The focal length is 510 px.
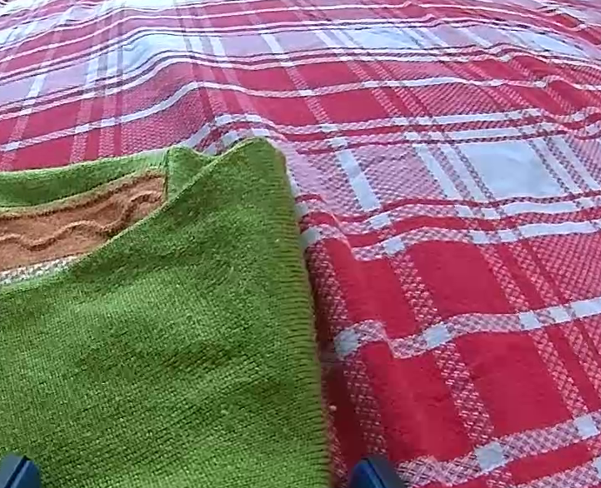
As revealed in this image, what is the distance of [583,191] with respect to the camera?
216 millimetres

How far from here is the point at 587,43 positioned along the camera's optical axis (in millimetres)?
411

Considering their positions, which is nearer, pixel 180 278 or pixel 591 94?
pixel 180 278

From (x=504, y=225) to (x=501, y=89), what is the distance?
0.14 meters

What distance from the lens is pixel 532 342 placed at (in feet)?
0.49

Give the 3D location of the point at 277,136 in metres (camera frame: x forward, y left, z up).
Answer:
(0.220, 0.009, 0.047)

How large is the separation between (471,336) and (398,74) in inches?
7.63

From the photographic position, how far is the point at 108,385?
11.6cm

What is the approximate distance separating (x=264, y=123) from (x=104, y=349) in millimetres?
137

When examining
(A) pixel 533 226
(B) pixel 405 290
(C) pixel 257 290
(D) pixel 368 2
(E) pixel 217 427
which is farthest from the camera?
(D) pixel 368 2

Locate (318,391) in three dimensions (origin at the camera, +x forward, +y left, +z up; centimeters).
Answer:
(11.3, -0.5, -3.3)

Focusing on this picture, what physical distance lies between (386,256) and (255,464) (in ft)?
0.30

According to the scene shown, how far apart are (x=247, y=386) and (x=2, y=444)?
6.4 centimetres

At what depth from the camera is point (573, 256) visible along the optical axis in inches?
7.16

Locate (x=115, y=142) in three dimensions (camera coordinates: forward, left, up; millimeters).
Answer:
(228, 85, 50)

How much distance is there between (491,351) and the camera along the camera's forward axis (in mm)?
144

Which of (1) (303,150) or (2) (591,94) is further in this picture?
(2) (591,94)

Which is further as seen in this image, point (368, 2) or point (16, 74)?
point (368, 2)

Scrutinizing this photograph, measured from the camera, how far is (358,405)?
4.91 inches

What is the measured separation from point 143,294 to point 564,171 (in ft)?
0.67

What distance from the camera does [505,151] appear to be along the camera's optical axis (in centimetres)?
23.3

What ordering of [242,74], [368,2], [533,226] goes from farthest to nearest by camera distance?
[368,2] > [242,74] > [533,226]

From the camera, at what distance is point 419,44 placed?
0.34m
